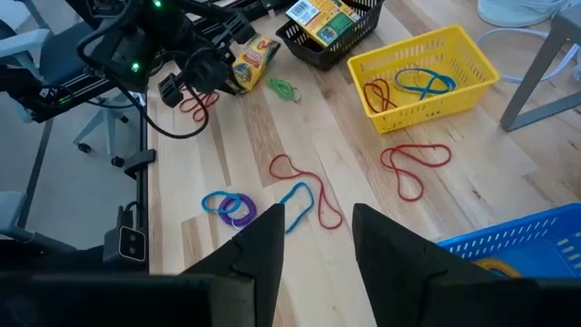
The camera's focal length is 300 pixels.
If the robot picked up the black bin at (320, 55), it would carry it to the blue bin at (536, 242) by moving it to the right in the frame.
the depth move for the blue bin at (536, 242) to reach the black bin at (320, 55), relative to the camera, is farther
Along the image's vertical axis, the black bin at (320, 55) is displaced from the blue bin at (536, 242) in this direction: up.
